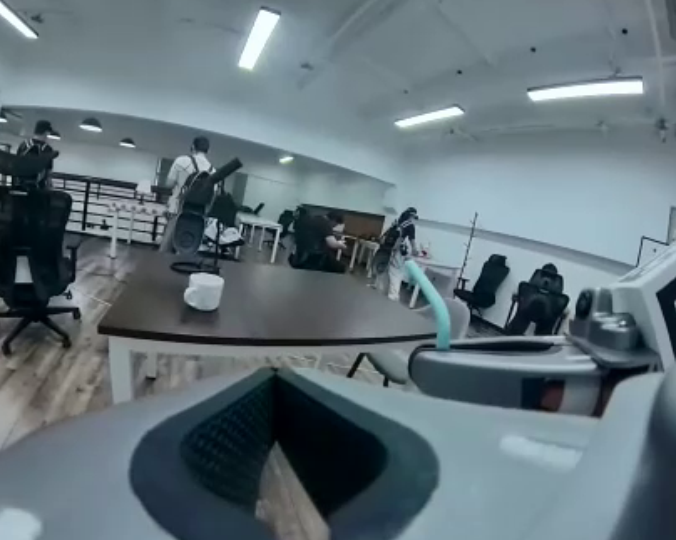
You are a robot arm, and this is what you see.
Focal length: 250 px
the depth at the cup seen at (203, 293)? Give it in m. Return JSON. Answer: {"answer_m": 0.62}
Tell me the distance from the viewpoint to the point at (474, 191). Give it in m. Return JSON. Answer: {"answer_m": 4.13}
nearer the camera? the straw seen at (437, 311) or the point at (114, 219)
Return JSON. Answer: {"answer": "straw seen at (437, 311)"}
